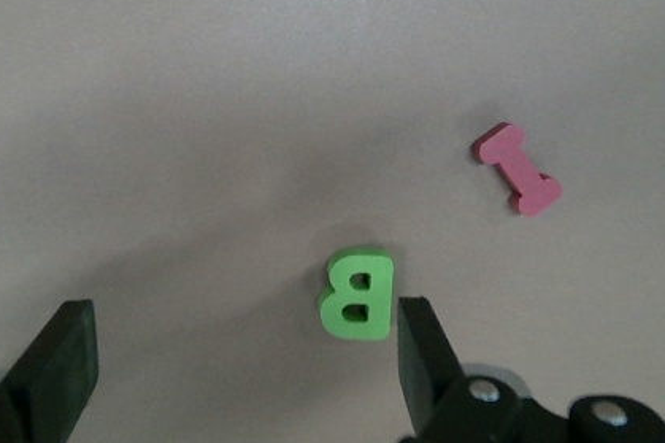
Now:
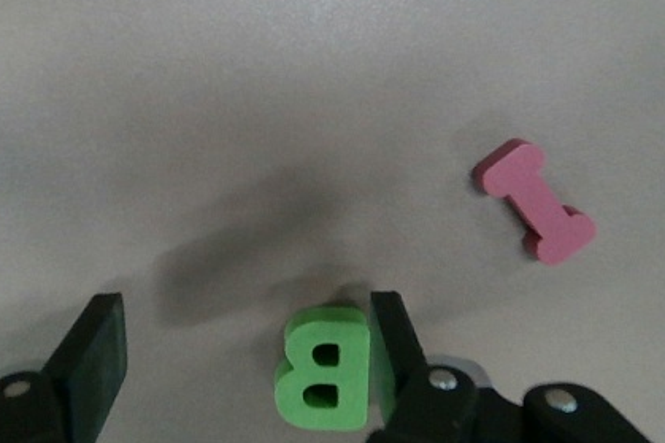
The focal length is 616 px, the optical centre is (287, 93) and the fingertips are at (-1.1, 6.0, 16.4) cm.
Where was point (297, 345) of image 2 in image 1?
[338, 273]
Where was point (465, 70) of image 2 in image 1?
[467, 70]
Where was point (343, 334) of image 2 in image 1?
[373, 265]
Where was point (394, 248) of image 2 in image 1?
[410, 203]
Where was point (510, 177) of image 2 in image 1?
[499, 150]
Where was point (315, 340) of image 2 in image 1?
[351, 270]
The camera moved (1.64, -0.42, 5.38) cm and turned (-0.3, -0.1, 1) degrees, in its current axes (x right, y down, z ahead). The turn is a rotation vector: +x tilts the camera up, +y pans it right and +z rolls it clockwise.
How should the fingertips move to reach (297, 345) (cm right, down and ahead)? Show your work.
Match in image 1: (338, 273)
Lens distortion: small
With the camera's turn undone = (338, 273) rotated by (0.3, 0.1, -1) degrees = (342, 269)
Disparity in y = 269 - 345 = -76 px
Pixels from centre = 269 - 93 = 176 px
Depth = (focal length * move down - pixels from centre * move ahead) / disparity = (616 * (-0.42) - 176 * 5.38) / (-76) = (-258.72 - 946.88) / (-76) = -1205.6 / (-76) = 15.9 cm
Right of the camera = (x - centre x) * depth / focal length = (297 - 287) * 15.9 / 616 = 0.3 cm
Down from the camera = (y - centre y) * depth / focal length = (345 - 93) * 15.9 / 616 = 6.5 cm
Offset = (right, down, depth) - fingertips = (0.3, 6.5, 15.9) - (-1.1, 6.0, 16.4) = (1.4, 0.5, -0.5) cm
If I closed now, would that point be between the fingertips? yes
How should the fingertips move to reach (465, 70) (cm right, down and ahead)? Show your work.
Match in image 1: (467, 70)
Lens distortion: small
With the camera's turn undone = (467, 70) rotated by (0.3, 0.1, -1) degrees = (468, 64)
Disparity in y = 64 - 70 = -6 px, too small to triangulate
Depth ~ 15.8 cm
Right of the camera = (x - centre x) * depth / focal length = (465 - 287) * 15.8 / 616 = 4.6 cm
Down from the camera = (y - centre y) * depth / focal length = (70 - 93) * 15.8 / 616 = -0.6 cm
Offset = (right, down, depth) - fingertips = (4.6, -0.6, 15.8) - (-1.1, 6.0, 16.4) = (5.7, -6.6, -0.6) cm
If I closed now, would that point be between the fingertips? no
